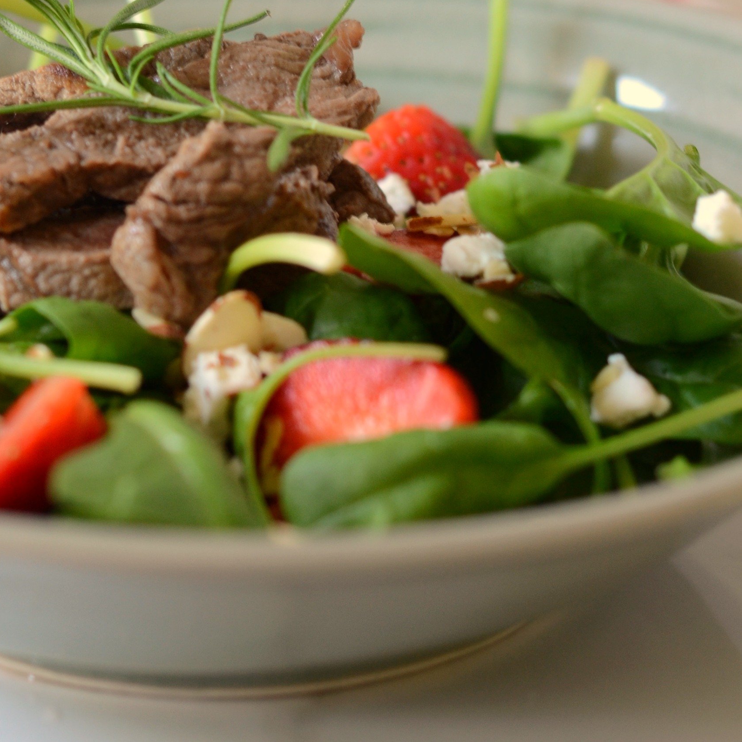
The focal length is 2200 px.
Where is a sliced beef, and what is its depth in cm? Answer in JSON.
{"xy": [59, 168], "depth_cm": 36.0}
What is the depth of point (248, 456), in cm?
32.5
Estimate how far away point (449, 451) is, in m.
0.308
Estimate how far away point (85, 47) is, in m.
0.377
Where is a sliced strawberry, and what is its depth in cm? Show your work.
Location: (358, 405)
Opposite edges: (263, 425), (466, 385)
Apparent size = sqrt((466 - 263)**2 + (425 - 385)**2) = 207 px
Actual size ~ 3.1 cm
Depth = focal length * actual size / apparent size = 2200 * 3.1 / 207 = 32.9 cm
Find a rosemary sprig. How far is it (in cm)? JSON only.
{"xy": [134, 69], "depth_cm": 36.9}
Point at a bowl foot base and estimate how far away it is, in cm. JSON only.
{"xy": [211, 685], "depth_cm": 32.4}
